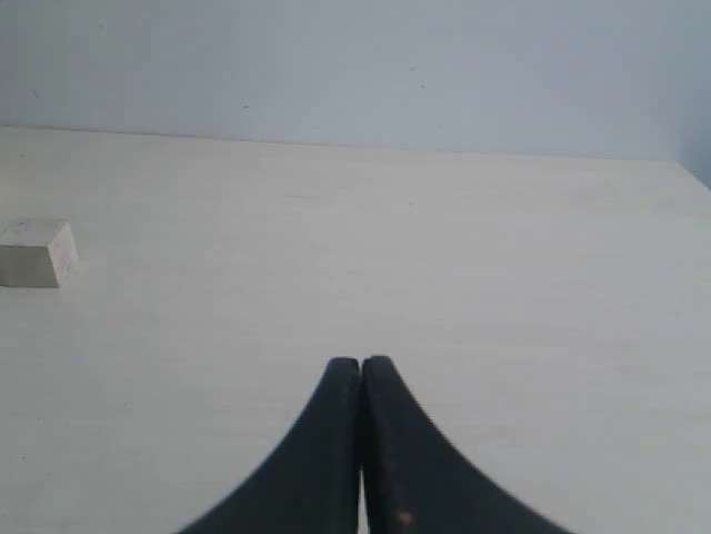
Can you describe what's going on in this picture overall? A wide, pale, mostly empty surface stretches back to a plain bluish-grey wall. A small beige block sits near the left edge, and two dark pointed gripper fingers reach in from the bottom. Nothing is being held.
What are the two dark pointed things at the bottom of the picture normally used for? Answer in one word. Gripping
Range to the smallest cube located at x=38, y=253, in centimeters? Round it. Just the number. 40
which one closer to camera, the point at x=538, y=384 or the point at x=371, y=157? point at x=538, y=384
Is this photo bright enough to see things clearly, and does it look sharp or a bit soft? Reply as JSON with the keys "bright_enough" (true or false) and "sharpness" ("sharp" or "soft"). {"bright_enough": true, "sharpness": "soft"}
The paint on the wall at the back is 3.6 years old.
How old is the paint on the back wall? The paint on the back wall is 3.6 years old.
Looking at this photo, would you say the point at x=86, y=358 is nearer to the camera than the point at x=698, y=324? Yes.
